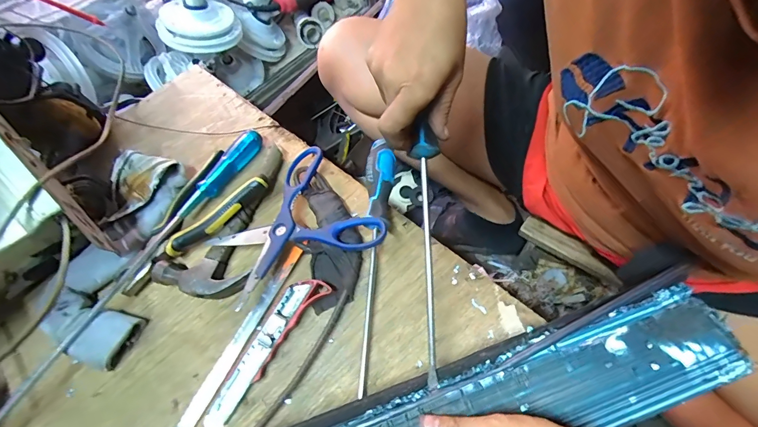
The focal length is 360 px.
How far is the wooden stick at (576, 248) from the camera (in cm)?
53.4
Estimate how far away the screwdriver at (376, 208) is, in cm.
37.4
